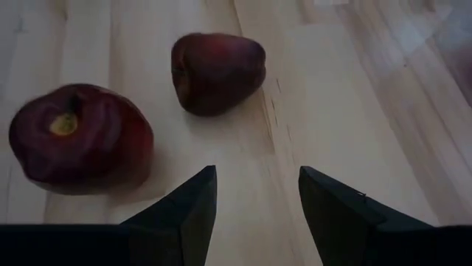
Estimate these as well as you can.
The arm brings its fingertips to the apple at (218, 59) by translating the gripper 25 millimeters left, 46 millimeters up and 80 millimeters forward.
